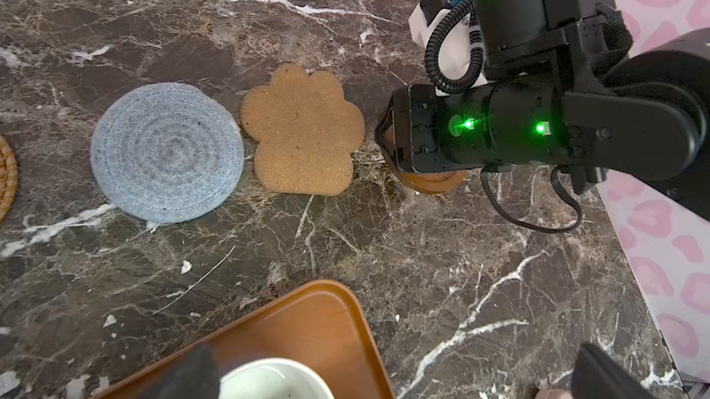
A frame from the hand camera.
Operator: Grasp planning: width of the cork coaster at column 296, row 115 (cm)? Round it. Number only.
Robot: 11
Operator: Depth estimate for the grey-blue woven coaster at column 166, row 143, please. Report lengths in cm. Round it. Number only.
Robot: 29
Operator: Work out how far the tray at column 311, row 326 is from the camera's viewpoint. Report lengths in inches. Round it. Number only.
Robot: 12
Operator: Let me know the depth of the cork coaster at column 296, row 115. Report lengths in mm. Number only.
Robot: 352
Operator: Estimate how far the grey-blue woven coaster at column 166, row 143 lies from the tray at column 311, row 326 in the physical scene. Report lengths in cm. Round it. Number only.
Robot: 18
